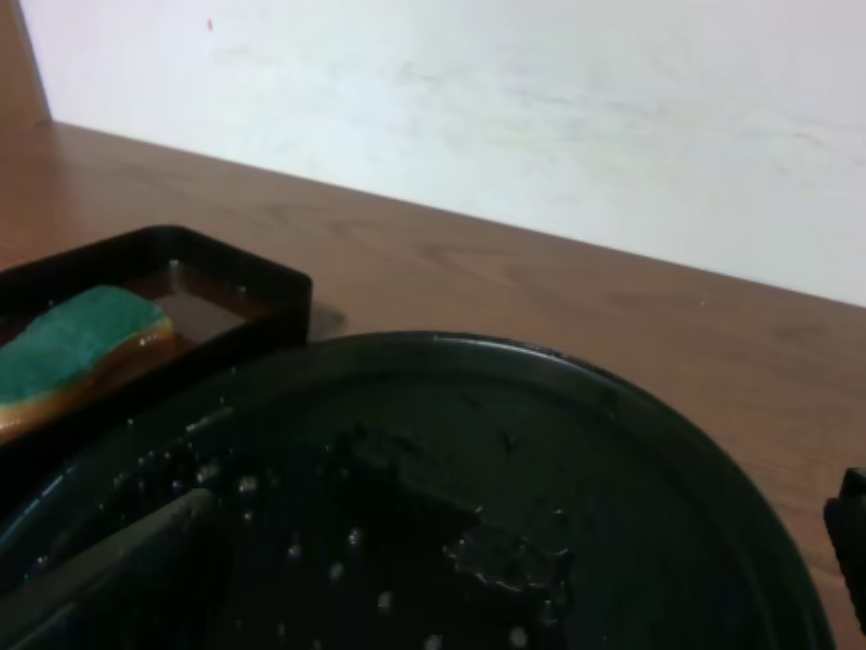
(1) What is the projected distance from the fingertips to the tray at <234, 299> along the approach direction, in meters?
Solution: 0.36
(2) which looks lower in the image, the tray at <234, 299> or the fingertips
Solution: the fingertips
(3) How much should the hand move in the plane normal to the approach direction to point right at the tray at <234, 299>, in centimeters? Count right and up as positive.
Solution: [-22, -12]
